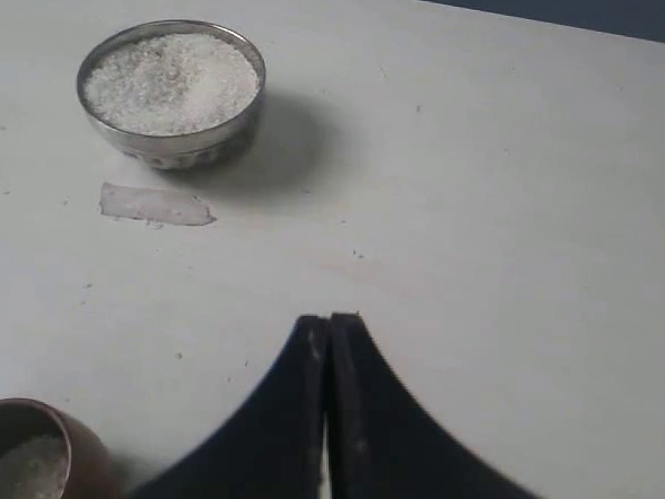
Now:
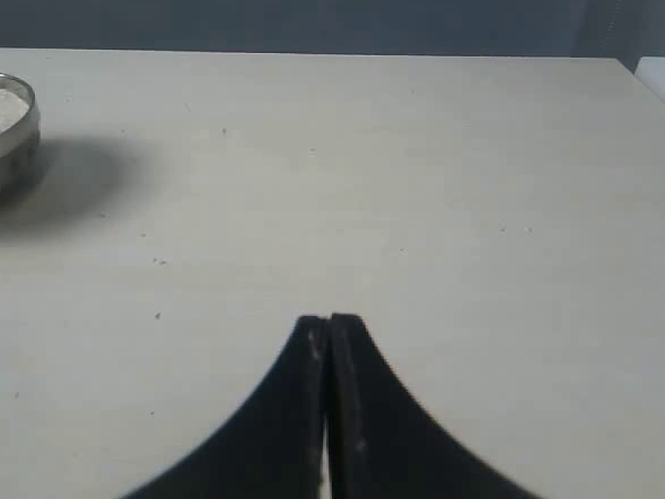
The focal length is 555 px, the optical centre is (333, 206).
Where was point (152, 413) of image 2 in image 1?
hidden
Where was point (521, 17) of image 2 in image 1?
out of view
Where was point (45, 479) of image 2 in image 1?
hidden
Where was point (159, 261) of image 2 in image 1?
[357, 254]
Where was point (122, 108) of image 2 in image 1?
[323, 63]
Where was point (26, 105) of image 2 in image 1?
[256, 78]
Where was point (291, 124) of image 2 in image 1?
[487, 113]
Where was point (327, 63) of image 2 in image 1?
[531, 34]
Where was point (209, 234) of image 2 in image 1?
[402, 233]
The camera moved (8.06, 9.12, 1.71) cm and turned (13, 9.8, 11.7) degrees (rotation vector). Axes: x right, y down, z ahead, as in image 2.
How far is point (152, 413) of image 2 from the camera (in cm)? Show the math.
Same point in image 1: hidden, so can't triangulate
Depth ≈ 28.3 cm
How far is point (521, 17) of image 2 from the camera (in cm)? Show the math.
Same point in image 1: out of view, so can't triangulate
Depth ≈ 88.9 cm
